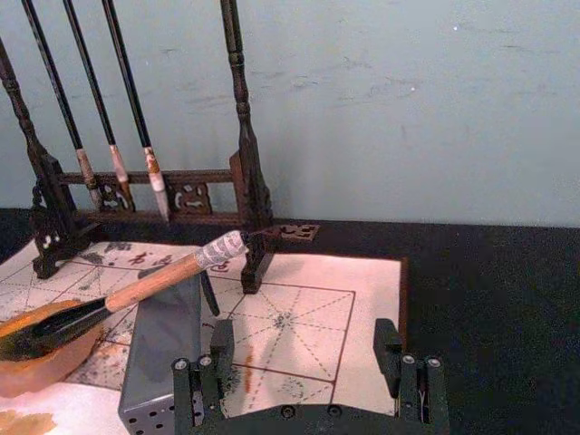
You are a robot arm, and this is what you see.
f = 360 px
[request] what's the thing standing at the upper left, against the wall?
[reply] It's a dark carved wooden rack with brushes hanging from it.
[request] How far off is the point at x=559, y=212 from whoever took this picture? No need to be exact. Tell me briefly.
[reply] Looks like 38 centimeters.
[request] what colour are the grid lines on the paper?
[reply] dark reddish brown
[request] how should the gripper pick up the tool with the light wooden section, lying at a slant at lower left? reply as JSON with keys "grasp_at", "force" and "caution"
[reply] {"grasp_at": "the bare wooden section, jaws closing across it", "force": "moderate", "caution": "lift straight up first so it doesn't knock the grey metal piece under it"}
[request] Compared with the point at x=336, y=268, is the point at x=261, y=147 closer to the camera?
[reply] no
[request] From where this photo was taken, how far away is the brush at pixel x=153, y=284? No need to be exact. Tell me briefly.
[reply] Looks like 23 centimeters.
